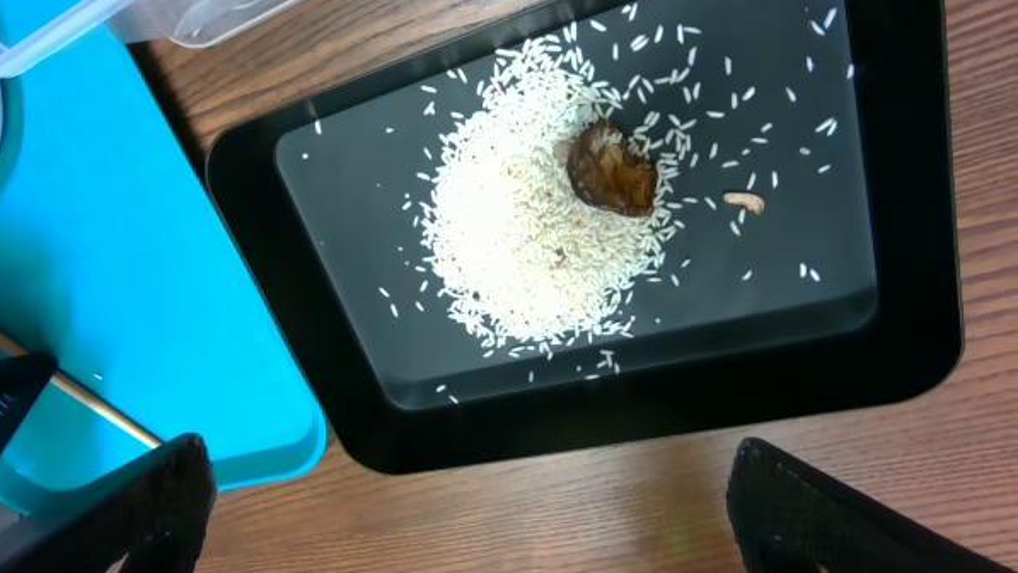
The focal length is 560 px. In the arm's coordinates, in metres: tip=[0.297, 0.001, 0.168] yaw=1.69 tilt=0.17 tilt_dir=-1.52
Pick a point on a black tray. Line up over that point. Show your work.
Black tray: pixel (914, 316)
Going straight down, the gripper lands at: (534, 190)
Gap right in the picture ~ 0.160 m
Gap up in the picture ~ -0.039 m
Picture right, in the arm's axes = (cos(yaw), sin(yaw)) = (cos(1.69), sin(1.69)) = (-0.119, 0.993)
Picture up, in the arm's axes = (-sin(yaw), cos(yaw)) = (-0.993, -0.119)
Move = gap right * picture right + gap up * picture up = 0.160 * (-0.119, 0.993) + (-0.039) * (-0.993, -0.119) = (0.020, 0.164) m
New position = tip + move = (0.297, 0.001) + (0.020, 0.164) = (0.317, 0.165) m
Length of the move = sqrt(0.020**2 + 0.164**2) = 0.165 m
Lined up to begin with (within 0.02 m)? 0.165 >= 0.02, so no
